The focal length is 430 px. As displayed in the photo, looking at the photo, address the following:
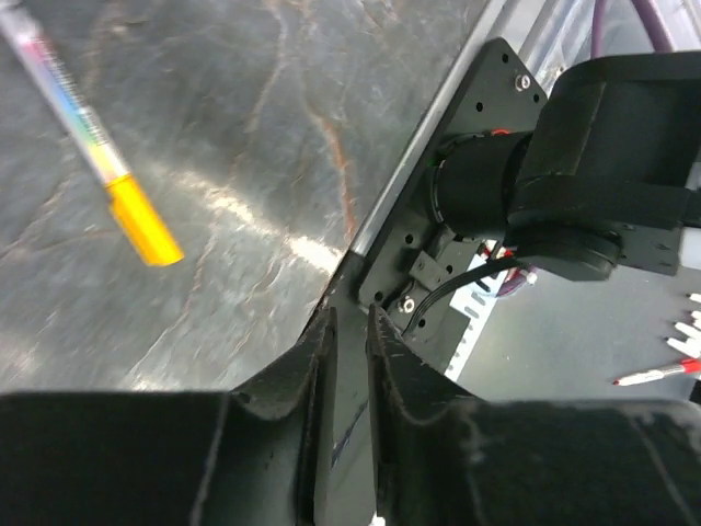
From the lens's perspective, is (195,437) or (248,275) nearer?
(195,437)

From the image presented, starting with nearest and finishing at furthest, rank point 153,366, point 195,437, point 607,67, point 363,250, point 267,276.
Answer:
point 195,437
point 607,67
point 153,366
point 267,276
point 363,250

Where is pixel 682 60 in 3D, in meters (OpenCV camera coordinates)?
(0.116, -0.072, 0.151)

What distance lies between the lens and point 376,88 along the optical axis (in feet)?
0.82

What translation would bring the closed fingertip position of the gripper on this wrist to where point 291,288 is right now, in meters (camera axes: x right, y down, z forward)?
(-0.034, -0.006, 0.093)

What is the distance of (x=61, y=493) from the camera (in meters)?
0.03

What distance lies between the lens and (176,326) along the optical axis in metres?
0.21

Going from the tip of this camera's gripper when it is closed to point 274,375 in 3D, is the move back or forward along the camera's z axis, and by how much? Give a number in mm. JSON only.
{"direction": "back", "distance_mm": 56}

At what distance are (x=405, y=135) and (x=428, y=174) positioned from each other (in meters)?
0.03

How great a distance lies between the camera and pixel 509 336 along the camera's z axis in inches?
13.31

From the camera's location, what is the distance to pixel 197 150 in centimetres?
20.7

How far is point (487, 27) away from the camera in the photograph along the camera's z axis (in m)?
0.29

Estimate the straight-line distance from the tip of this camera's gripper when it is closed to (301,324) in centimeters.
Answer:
10.5

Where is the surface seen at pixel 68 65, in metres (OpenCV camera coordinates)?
(-0.120, -0.083, 0.177)

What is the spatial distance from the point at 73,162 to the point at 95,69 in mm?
41

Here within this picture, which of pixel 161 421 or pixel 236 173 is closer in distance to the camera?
pixel 161 421

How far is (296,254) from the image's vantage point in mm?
241

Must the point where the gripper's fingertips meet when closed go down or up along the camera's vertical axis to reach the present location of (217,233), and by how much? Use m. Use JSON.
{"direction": "up", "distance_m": 0.035}

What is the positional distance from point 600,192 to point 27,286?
23.3 cm

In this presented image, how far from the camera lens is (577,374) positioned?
15.47 inches

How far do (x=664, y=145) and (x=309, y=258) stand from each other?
0.557 feet

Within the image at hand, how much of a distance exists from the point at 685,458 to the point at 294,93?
9.01 inches

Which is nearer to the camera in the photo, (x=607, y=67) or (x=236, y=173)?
(x=607, y=67)

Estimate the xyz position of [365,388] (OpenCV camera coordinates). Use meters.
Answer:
(0.005, 0.079, 0.274)

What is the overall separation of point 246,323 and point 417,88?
6.90 inches

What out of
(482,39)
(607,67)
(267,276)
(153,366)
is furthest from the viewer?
(482,39)

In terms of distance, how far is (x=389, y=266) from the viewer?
0.26 metres
